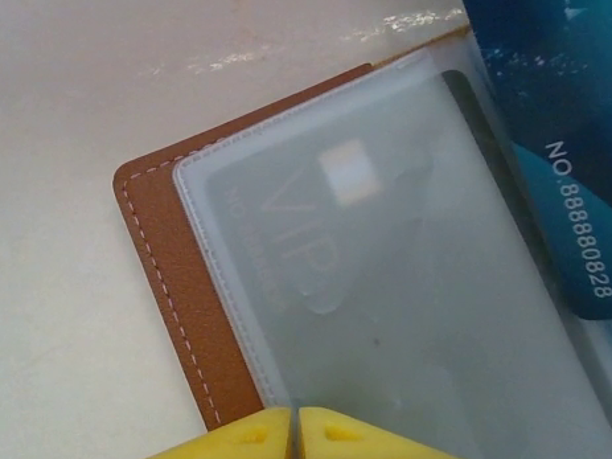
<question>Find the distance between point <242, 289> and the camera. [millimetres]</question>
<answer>That's 99 mm.</answer>
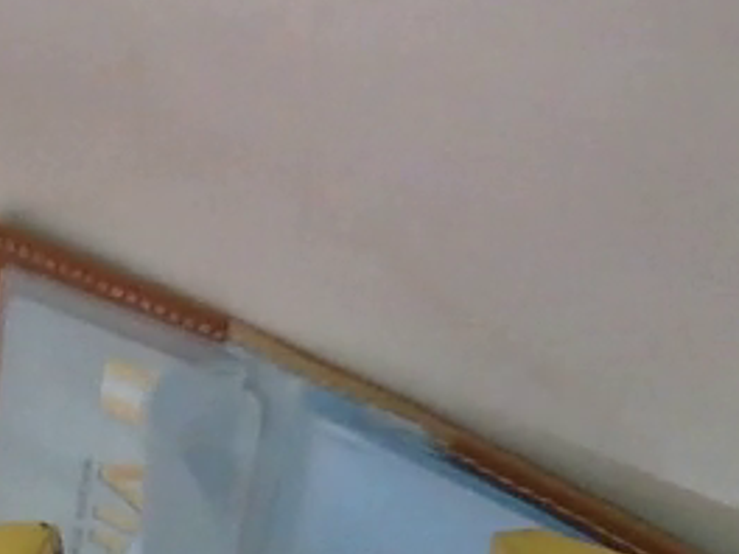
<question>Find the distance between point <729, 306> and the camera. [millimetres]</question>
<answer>That's 152 mm.</answer>
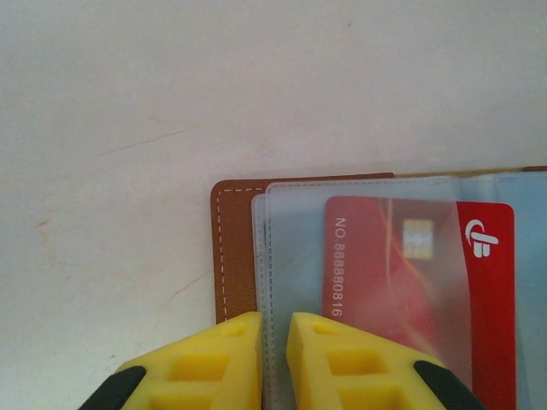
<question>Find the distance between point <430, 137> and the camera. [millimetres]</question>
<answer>That's 110 mm.</answer>
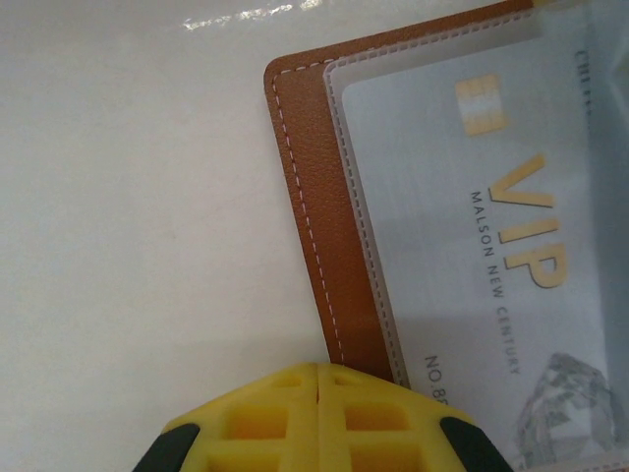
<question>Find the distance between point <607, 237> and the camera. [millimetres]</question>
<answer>That's 77 mm.</answer>
